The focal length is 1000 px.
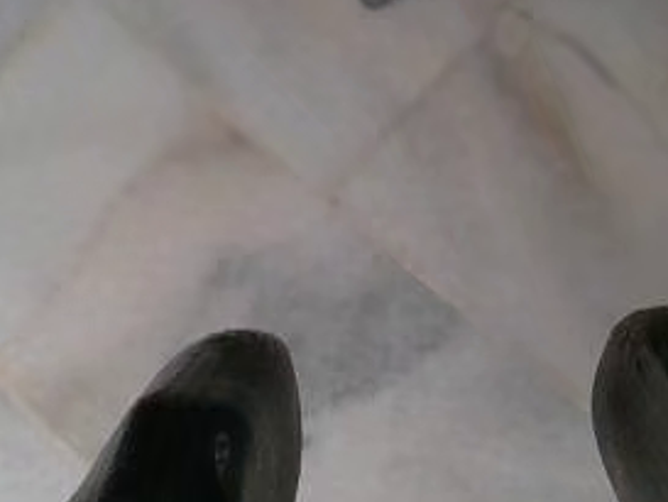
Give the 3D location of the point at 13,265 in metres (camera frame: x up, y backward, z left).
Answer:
(-0.012, -0.759, 0.243)

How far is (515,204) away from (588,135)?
0.08m

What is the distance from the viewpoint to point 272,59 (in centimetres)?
77.6

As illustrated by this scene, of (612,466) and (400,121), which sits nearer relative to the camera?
(612,466)

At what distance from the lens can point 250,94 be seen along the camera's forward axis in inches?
30.33

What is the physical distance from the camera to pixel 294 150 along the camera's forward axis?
29.63 inches

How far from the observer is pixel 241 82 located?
77.4 cm

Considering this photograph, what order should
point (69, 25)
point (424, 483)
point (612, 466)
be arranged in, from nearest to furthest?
point (612, 466) < point (424, 483) < point (69, 25)

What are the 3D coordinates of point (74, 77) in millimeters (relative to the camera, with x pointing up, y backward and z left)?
(137, -796, 205)

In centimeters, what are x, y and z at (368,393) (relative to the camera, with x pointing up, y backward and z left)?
(-10.1, -69.7, -2.4)

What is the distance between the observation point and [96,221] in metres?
0.76

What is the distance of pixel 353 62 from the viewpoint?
766 millimetres

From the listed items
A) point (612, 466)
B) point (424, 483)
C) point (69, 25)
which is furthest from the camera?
point (69, 25)

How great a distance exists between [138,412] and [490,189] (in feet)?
2.17

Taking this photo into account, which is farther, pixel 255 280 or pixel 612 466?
pixel 255 280

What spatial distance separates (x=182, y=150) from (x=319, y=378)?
0.679ft

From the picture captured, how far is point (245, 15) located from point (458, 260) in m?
0.26

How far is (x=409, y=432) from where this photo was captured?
0.69 m

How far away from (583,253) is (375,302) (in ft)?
0.50

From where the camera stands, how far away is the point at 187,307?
0.73 metres

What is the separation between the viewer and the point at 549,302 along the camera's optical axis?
69.7cm

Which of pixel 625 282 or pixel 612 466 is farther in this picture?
pixel 625 282

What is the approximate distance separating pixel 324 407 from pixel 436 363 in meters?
0.09
